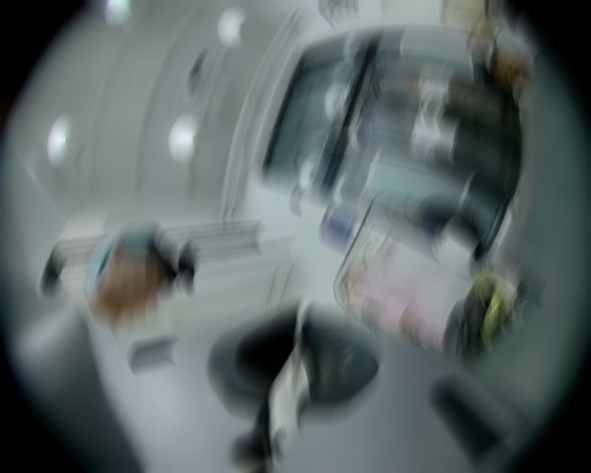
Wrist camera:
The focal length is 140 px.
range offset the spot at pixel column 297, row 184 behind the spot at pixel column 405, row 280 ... 1.4 metres
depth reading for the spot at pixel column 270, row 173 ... 3.3 metres
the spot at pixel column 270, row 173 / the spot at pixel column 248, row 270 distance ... 2.6 metres
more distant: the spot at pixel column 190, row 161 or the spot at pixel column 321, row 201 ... the spot at pixel column 190, row 161
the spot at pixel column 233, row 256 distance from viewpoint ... 1.7 metres
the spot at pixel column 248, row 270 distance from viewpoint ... 1.7 metres
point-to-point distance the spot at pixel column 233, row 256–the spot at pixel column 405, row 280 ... 2.1 metres
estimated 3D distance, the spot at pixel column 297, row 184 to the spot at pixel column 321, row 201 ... 1.0 metres
